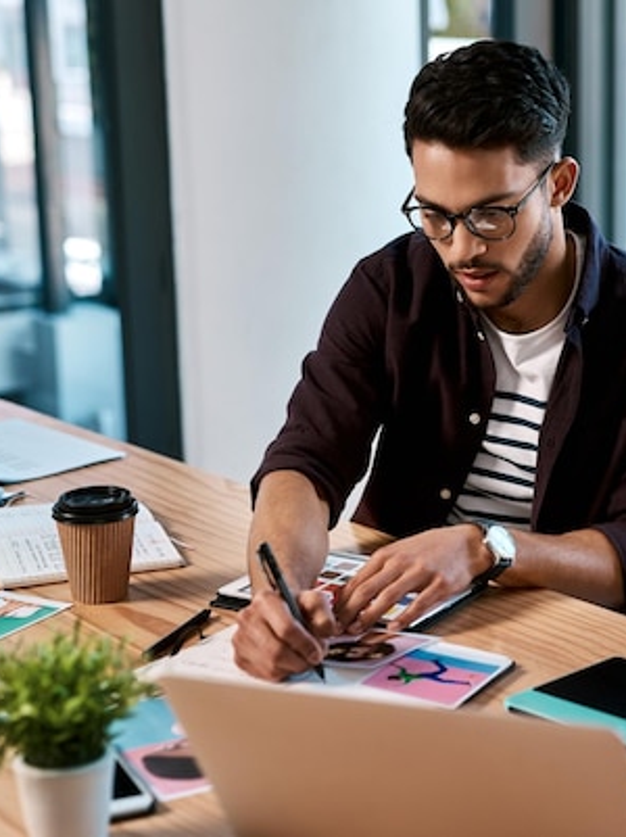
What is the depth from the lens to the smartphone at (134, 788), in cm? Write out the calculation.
Opposite edges: (118, 753), (118, 820)
Physical size across the line of sight ≈ 5.6 cm
Size in the image = 820 - 753 = 67 px
Focal length ≈ 1540 px
Distance = focal length × physical size / size in the image = 1540 × 5.6 / 67 = 128.7 cm
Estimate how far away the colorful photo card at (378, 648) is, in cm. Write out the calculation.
Opposite edges: (324, 663), (434, 638)
Physical size across the line of sight ≈ 11.5 cm
Size in the image = √((434 - 324)² + (663 - 638)²) = 113 px
Distance = focal length × physical size / size in the image = 1540 × 11.5 / 113 = 156.7 cm
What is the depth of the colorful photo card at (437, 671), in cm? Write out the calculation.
Opposite edges: (362, 684), (513, 661)
Physical size across the line of sight ≈ 14.9 cm
Size in the image = √((513 - 362)² + (684 - 661)²) = 153 px
Distance = focal length × physical size / size in the image = 1540 × 14.9 / 153 = 150.0 cm
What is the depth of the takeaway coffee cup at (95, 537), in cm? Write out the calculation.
Opposite edges: (95, 485), (95, 605)
Physical size across the line of sight ≈ 13.4 cm
Size in the image = 605 - 485 = 120 px
Distance = focal length × physical size / size in the image = 1540 × 13.4 / 120 = 172.0 cm
